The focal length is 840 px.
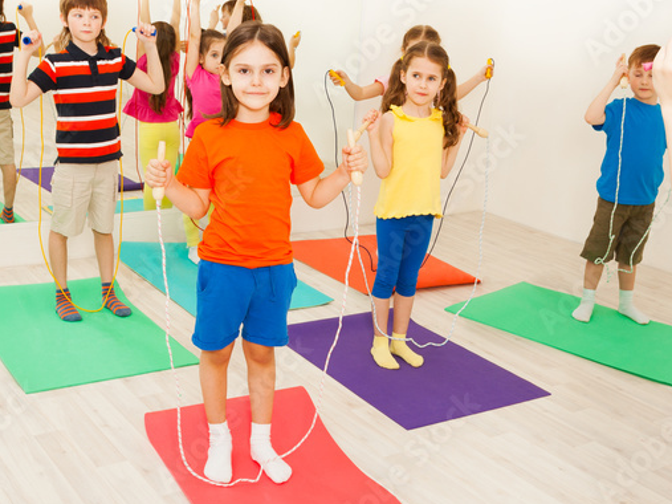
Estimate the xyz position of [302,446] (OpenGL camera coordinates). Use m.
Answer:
(-0.11, -0.62, -2.67)

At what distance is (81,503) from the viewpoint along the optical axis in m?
2.29

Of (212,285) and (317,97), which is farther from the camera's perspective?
(317,97)

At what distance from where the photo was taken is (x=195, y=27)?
388cm

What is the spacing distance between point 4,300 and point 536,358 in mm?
2304

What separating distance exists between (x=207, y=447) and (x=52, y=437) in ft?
1.63

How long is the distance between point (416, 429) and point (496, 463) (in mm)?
296

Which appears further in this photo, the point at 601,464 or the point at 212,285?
the point at 601,464

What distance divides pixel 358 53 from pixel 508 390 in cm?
246

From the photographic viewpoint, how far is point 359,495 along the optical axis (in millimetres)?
2420

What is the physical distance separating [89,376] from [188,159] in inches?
45.8

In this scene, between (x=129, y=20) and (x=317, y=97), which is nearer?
(x=129, y=20)

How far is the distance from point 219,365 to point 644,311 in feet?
8.27

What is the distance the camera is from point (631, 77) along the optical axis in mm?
3659

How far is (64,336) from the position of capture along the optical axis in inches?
132

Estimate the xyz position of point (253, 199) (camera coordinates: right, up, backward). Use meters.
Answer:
(-0.22, 0.14, -2.23)

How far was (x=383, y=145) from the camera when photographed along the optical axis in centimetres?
307

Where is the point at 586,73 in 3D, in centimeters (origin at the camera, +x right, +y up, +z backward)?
(148, 105, -500)

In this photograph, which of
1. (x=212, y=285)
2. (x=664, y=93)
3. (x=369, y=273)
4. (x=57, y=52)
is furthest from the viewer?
(x=369, y=273)

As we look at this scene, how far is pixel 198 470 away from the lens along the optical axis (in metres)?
2.47

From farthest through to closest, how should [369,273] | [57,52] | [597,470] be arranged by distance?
[369,273]
[57,52]
[597,470]

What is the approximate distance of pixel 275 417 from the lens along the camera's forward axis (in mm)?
2818

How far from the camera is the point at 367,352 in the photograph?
3.44m
